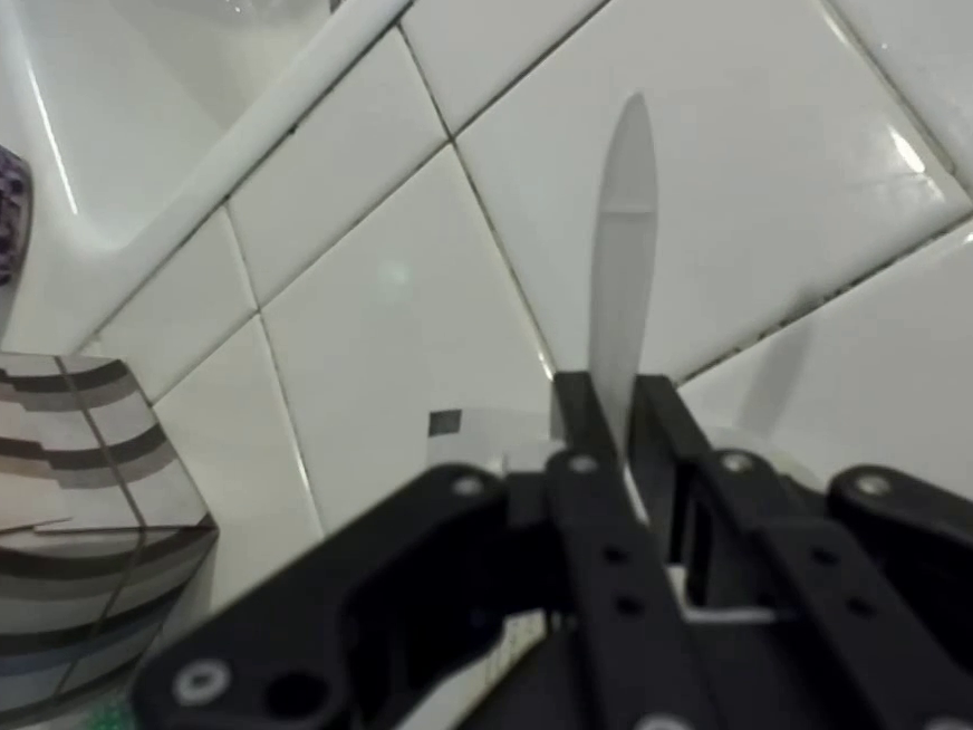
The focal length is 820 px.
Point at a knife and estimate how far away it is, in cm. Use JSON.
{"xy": [626, 250], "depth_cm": 16.5}
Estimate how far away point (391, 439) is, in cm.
28.4
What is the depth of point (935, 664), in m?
0.077
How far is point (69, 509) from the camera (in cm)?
29.5
